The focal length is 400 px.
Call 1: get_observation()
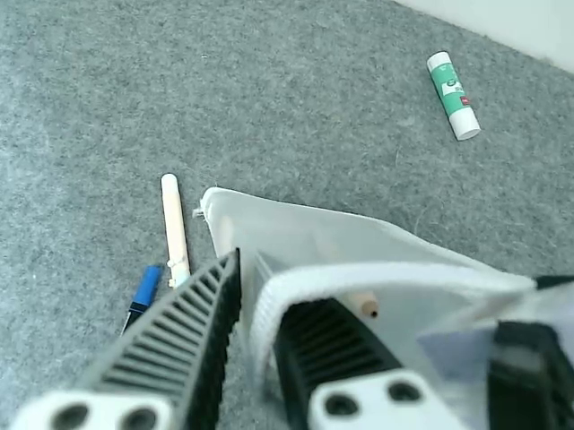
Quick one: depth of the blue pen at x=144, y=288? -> Around 29.9 cm.
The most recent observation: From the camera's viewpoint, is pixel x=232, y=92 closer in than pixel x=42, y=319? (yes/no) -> No.
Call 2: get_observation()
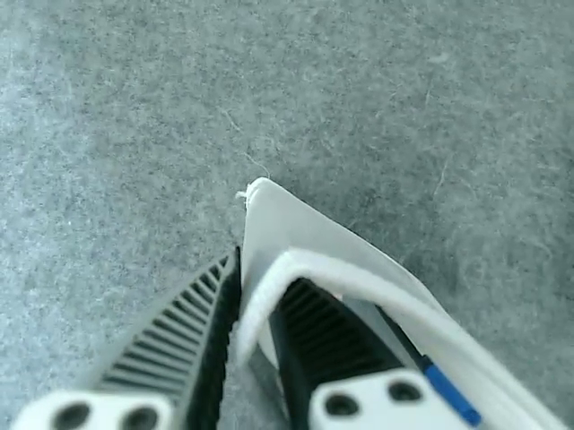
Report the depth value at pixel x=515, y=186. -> Around 34.6 cm.
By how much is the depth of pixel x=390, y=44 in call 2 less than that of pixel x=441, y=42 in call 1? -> 8.0 cm.
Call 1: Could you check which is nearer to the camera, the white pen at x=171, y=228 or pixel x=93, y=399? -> Pixel x=93, y=399.
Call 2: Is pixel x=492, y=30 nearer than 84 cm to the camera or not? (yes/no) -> Yes.
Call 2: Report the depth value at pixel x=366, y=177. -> Around 32.8 cm.
